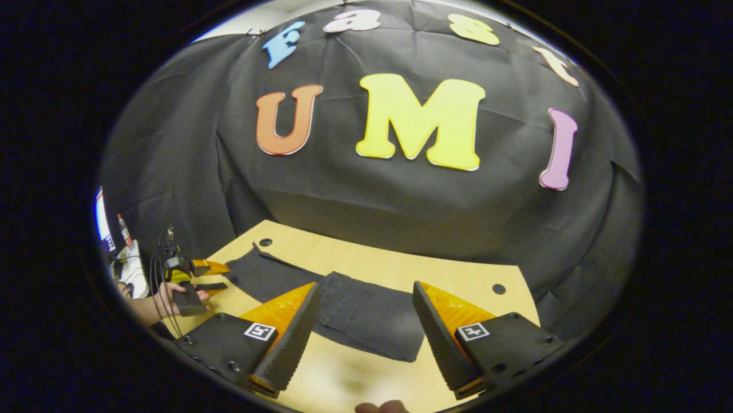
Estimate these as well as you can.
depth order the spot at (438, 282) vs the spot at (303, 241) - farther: the spot at (303, 241)
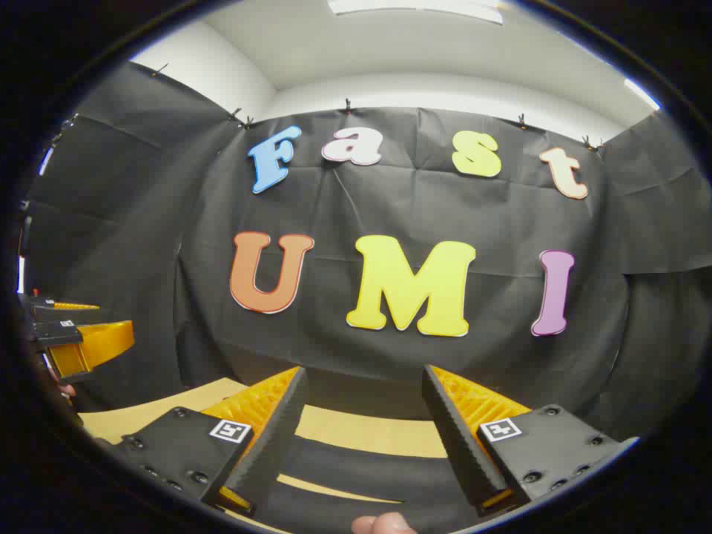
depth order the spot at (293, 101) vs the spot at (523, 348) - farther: the spot at (293, 101)
